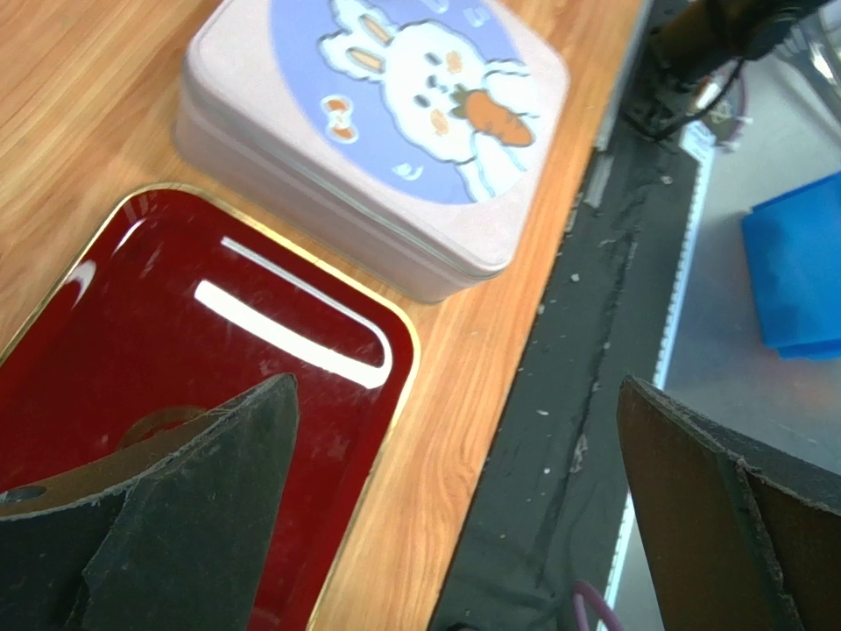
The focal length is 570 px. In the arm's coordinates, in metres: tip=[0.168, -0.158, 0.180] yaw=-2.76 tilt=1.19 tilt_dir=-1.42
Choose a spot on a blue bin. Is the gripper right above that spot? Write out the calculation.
Blue bin: pixel (832, 263)
Where the gripper would land: (294, 429)
Offset right in the image ≈ 0.412 m
Offset up in the image ≈ 0.148 m
Image right, in the arm's axes = (cos(yaw), sin(yaw)) = (cos(-2.76), sin(-2.76)) = (-0.928, -0.372)
Image up, in the arm's axes = (-sin(yaw), cos(yaw)) = (0.372, -0.928)
Move = offset right × image right + offset up × image up = 0.412 × (-0.928, -0.372) + 0.148 × (0.372, -0.928) = (-0.327, -0.291) m
Goal = tip + move = (0.168, -0.158) + (-0.327, -0.291) = (-0.159, -0.449) m
Distance to move = √((-0.327)² + (-0.291)²) = 0.438 m
Lined up (within 0.02 m)? 0.438 ≥ 0.02, so no
